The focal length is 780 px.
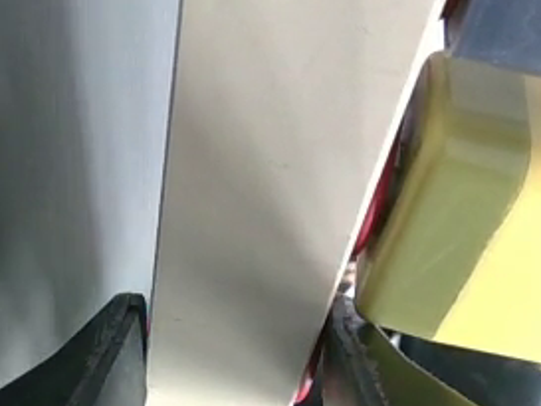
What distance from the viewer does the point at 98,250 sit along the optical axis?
0.184 meters

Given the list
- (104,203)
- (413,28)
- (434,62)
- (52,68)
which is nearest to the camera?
(413,28)

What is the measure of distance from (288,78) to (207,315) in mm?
52

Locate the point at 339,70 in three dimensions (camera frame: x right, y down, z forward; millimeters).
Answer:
(8, -15, 90)

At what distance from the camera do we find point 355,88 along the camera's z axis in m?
0.092

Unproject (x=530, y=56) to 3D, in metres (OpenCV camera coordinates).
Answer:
(0.031, -0.017, 0.094)

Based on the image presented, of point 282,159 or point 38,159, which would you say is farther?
point 38,159

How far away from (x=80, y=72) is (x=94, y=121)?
0.016 metres

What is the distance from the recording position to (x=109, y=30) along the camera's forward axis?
6.32 inches

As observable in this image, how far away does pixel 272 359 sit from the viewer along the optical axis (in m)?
0.137

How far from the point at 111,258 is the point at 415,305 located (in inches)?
3.94

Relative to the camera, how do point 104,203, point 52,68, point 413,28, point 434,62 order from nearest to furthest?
point 413,28, point 434,62, point 52,68, point 104,203

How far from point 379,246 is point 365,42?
0.124 ft

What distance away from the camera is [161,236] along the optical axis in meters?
0.116

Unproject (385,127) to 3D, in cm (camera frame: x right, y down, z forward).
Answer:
(1.4, -0.9, 9.5)

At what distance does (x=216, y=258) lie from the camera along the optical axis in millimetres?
119

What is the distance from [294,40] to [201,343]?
0.066m

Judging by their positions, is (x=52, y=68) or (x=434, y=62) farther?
(x=52, y=68)

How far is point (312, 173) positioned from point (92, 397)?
0.040 metres

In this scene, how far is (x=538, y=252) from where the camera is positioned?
107mm

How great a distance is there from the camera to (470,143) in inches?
3.89

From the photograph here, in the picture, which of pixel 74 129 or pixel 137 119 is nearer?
pixel 74 129

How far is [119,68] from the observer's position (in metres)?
0.173
